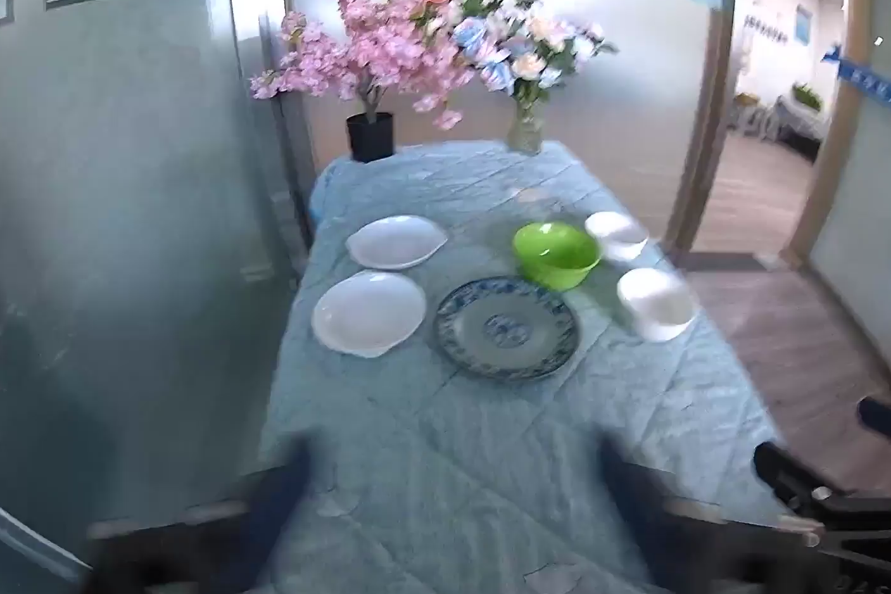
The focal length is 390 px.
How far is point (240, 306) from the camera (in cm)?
102.6
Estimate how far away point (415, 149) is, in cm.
95.9
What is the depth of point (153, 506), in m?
0.573
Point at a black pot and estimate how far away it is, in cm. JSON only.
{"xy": [370, 139], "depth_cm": 87.6}
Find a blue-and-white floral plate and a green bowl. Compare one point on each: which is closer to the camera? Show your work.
Blue-and-white floral plate: pixel (507, 328), depth ≈ 49.0 cm
Green bowl: pixel (556, 254), depth ≈ 57.7 cm
Comparison: 49.0 < 57.7
Closer to the camera: blue-and-white floral plate
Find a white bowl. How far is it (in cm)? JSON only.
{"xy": [662, 305], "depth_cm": 51.0}
